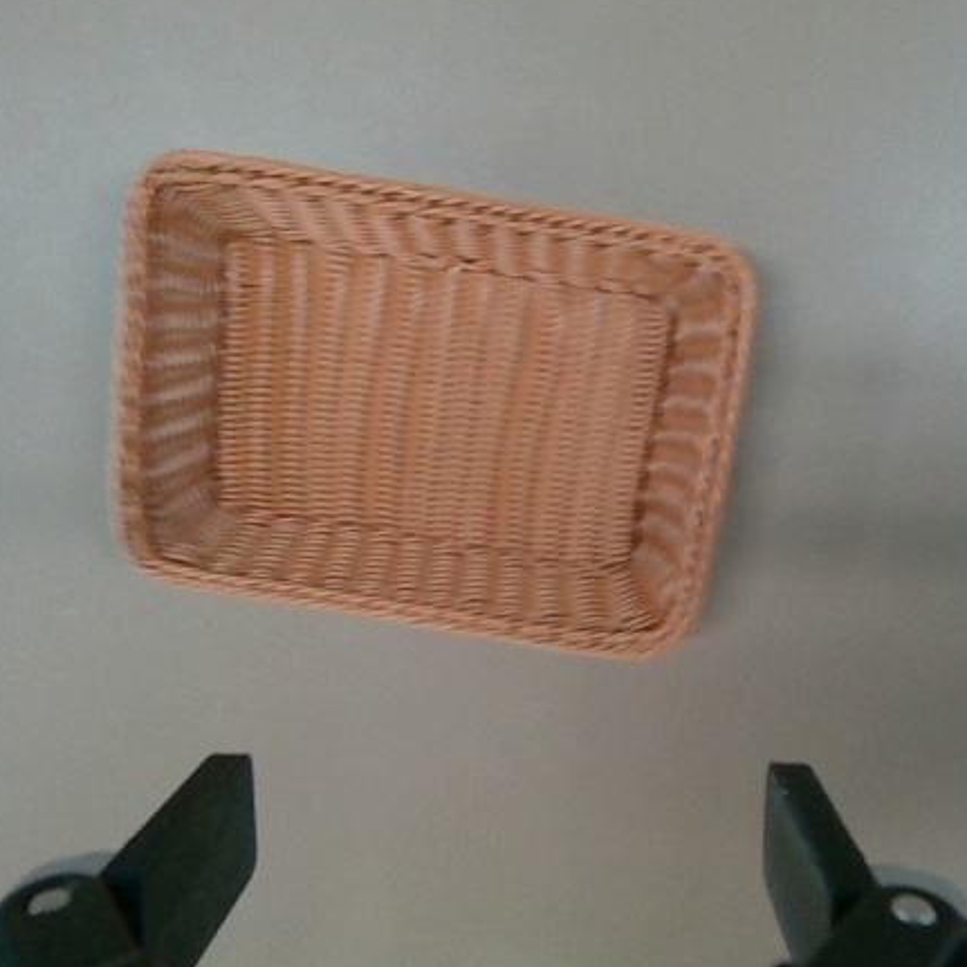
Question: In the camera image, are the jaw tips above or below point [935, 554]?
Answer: below

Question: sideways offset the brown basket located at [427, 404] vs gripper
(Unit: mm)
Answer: 77 millimetres to the left

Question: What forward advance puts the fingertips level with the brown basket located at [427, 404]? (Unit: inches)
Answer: 15.3 inches

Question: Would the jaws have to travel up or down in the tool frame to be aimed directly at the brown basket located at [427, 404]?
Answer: up

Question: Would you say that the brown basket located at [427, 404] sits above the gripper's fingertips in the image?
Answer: yes

